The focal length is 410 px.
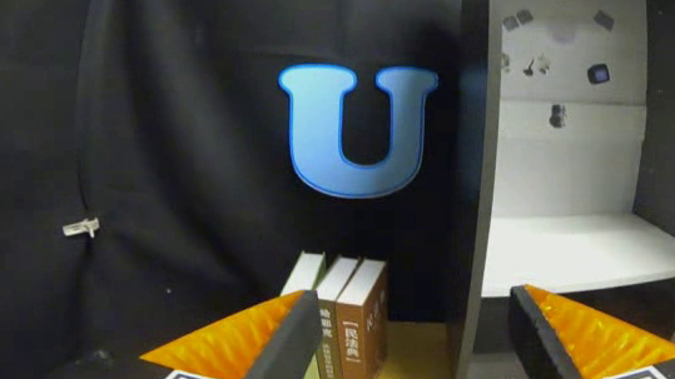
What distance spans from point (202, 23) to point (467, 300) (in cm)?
76.8

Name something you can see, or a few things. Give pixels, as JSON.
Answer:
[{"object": "grey cabinet", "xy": [475, 150]}]

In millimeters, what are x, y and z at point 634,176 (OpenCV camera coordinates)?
(582, 3, 641)

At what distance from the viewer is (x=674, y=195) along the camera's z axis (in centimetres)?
50.7

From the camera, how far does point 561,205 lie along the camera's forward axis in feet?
2.253

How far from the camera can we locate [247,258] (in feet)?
2.956

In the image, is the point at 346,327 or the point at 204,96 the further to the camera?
the point at 204,96

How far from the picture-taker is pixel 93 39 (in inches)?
27.88

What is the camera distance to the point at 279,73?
0.786 m

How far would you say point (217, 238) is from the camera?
34.90 inches

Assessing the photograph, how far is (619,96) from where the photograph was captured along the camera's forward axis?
1.998 feet

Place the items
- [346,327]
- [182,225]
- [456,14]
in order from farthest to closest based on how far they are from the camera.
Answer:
[182,225] → [456,14] → [346,327]

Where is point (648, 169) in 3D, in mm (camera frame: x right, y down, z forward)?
(585, -11, 600)

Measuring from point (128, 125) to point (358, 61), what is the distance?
53.5 cm

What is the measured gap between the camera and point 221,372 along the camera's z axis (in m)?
0.107

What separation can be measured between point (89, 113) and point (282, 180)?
0.468 metres

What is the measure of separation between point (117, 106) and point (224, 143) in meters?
0.271

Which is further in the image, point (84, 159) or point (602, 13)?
point (84, 159)
